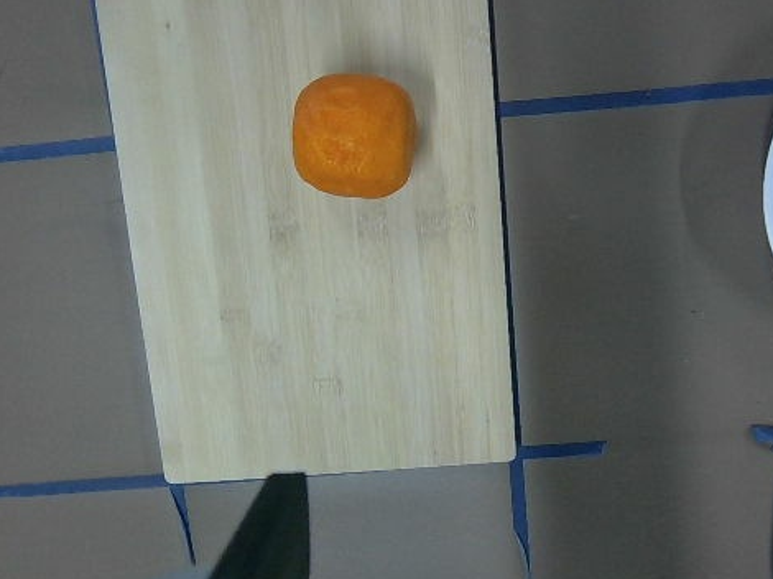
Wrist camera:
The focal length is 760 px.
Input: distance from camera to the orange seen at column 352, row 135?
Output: 41.7 centimetres.
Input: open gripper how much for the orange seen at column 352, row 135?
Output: 7.0 centimetres.
